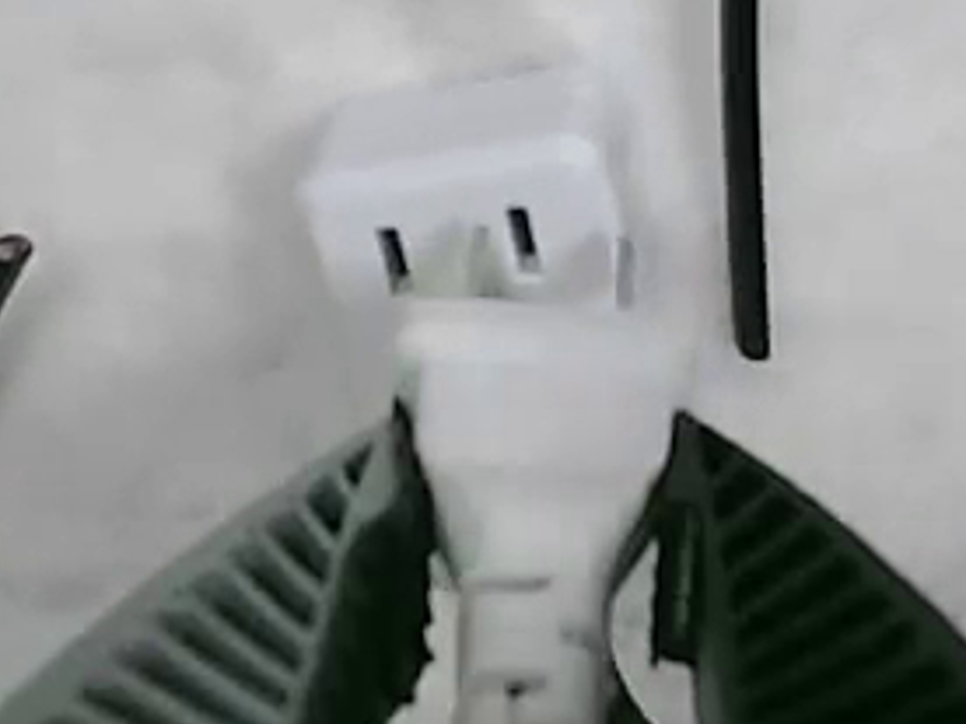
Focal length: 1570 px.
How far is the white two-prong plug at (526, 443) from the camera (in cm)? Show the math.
Physical span ≈ 2.1 cm
Edge pixels: (424, 470), (682, 403)
Span in the image = √((682 - 424)² + (470 - 403)²) = 267 px
Distance = focal length × physical span / span in the image = 1570 × 2.1 / 267 = 12.3 cm
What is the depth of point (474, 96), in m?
0.167
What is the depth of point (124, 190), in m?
0.175
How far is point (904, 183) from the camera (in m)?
0.175
